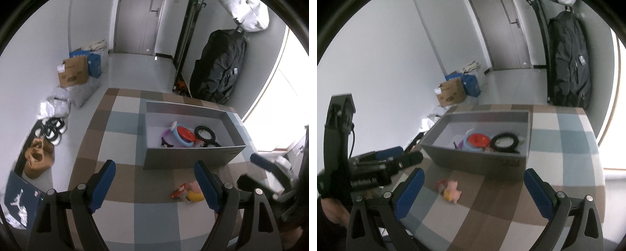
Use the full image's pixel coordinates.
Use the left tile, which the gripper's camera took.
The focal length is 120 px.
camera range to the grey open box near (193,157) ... 16.5 centimetres.
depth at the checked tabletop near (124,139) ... 21.3 centimetres.
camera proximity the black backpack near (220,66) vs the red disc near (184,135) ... The red disc.
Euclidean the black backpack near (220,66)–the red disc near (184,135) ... 41.2 centimetres.
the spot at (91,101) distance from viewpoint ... 90.3 centimetres.
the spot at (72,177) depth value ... 14.6 centimetres.
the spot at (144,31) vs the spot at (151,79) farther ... The spot at (144,31).
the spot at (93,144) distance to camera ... 19.3 centimetres.
